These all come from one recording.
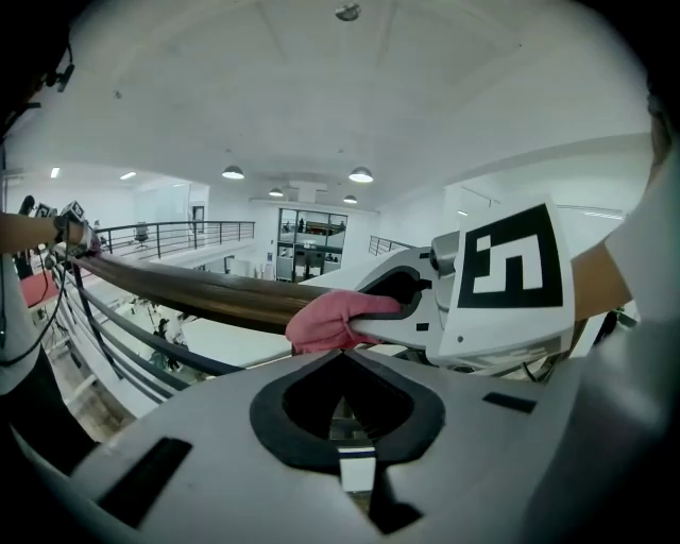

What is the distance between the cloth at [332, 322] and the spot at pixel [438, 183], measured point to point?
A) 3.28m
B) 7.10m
A
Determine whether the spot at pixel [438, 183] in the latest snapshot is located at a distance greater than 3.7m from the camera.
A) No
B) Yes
A
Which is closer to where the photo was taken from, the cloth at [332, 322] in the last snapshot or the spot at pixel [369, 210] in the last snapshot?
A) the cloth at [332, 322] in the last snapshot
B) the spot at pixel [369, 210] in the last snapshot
A
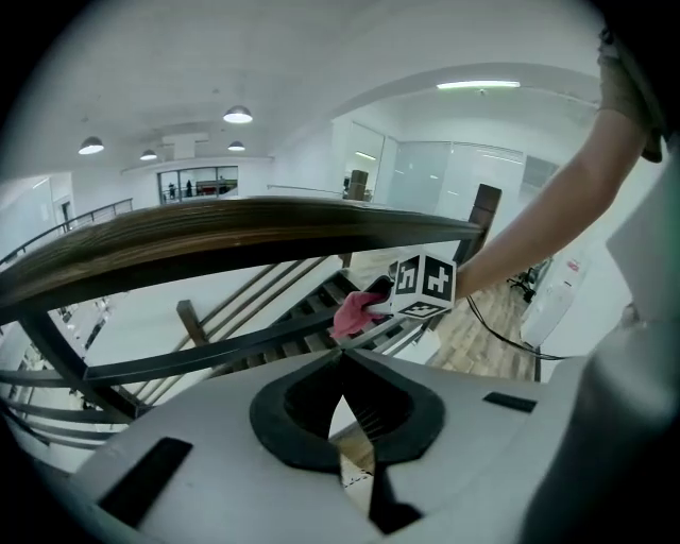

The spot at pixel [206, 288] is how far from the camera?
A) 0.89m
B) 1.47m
B
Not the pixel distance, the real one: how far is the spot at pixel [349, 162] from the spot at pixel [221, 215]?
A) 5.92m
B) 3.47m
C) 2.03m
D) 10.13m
B
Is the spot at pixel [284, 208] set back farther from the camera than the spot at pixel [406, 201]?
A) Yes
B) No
B
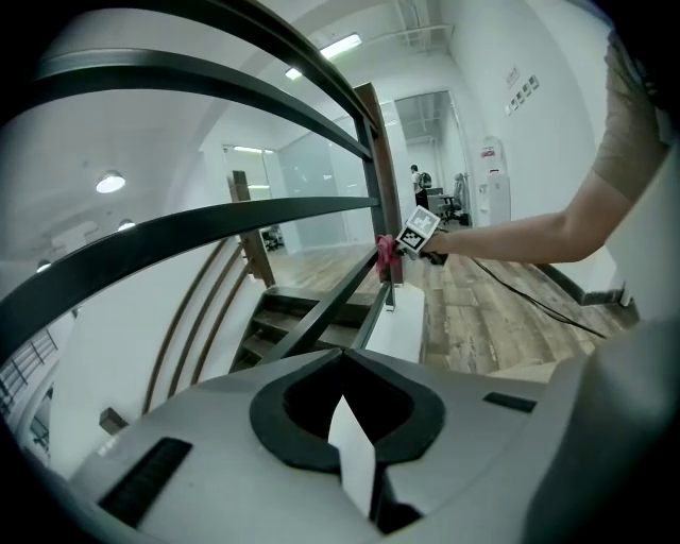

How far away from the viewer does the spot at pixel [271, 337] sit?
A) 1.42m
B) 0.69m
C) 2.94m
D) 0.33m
A
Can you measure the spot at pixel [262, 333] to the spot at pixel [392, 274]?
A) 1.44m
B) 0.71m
A
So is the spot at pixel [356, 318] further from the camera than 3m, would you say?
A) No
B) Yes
A
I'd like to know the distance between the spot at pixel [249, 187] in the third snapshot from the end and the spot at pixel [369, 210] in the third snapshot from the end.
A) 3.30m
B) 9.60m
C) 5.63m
C
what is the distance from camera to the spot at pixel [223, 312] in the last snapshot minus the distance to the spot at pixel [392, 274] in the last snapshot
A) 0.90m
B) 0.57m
B
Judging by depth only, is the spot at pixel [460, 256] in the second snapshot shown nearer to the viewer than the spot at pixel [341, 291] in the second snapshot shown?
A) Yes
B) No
A
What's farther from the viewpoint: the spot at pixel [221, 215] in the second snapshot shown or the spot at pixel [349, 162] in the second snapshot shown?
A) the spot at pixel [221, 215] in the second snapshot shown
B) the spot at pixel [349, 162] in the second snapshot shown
B
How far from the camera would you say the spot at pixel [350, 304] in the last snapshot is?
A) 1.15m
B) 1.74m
A
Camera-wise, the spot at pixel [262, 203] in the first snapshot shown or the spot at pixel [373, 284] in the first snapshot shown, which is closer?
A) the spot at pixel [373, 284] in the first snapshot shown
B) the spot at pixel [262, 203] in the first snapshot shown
A
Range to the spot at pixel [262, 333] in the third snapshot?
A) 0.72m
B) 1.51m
B
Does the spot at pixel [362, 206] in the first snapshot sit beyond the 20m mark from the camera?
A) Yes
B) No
B
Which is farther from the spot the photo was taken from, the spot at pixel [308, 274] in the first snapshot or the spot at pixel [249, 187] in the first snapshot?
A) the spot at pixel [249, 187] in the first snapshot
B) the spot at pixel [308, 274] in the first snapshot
B
